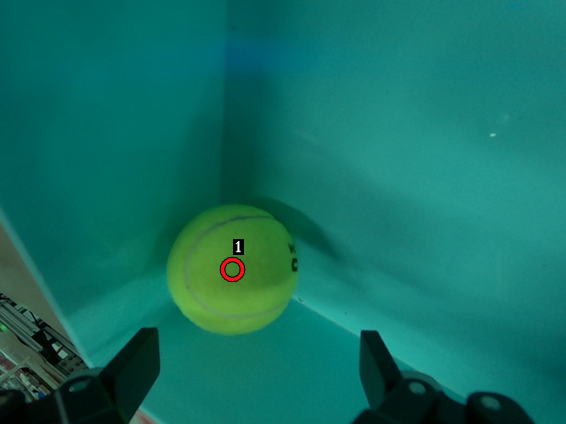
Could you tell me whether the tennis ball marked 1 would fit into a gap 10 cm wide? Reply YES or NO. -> YES
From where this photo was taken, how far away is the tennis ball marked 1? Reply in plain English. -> The tennis ball marked 1 lies at roughly 15.4 cm from the camera.
